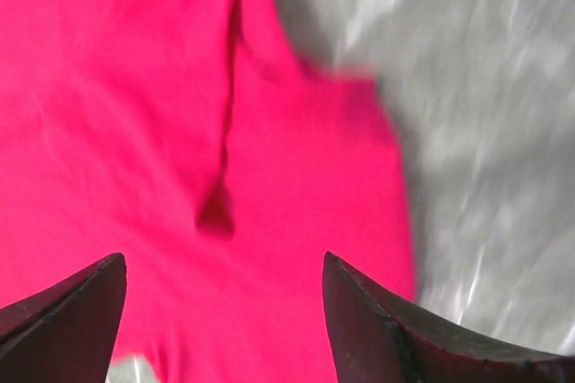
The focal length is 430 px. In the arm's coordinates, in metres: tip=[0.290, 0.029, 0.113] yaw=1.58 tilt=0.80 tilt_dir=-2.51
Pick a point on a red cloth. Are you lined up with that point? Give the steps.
Red cloth: at (128, 107)
Spot straight below the gripper: (322, 206)
Gap right in the picture ≈ -0.135 m
Gap up in the picture ≈ 0.051 m
Picture right, in the arm's axes = (cos(yaw), sin(yaw)) = (cos(1.58), sin(1.58)) = (-0.009, 1.000)
Picture up, in the arm's axes = (-sin(yaw), cos(yaw)) = (-1.000, -0.009)
Move = gap right × picture right + gap up × picture up = -0.135 × (-0.009, 1.000) + 0.051 × (-1.000, -0.009) = (-0.050, -0.135) m
New position = tip + move = (0.290, 0.029) + (-0.050, -0.135) = (0.240, -0.106) m
Distance to move = √((-0.050)² + (-0.135)²) = 0.144 m
Lined up (within 0.02 m)? 0.144 ≥ 0.02, so no
